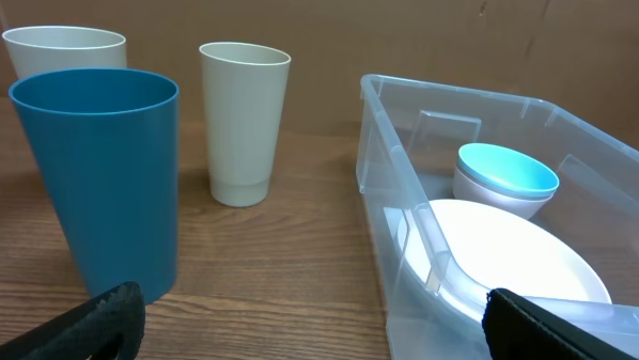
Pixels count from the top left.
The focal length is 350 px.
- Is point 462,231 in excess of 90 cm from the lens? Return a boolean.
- False
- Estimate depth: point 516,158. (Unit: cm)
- Approximately 46.0 cm
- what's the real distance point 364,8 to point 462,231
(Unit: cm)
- Approximately 35.2 cm
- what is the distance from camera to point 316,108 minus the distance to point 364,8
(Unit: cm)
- Approximately 8.3 cm
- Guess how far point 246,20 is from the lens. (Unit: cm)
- Approximately 51.8 cm
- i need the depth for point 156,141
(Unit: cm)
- Approximately 20.6 cm
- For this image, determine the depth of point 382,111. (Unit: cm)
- Approximately 34.6 cm
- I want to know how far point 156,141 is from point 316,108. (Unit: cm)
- Approximately 41.4 cm
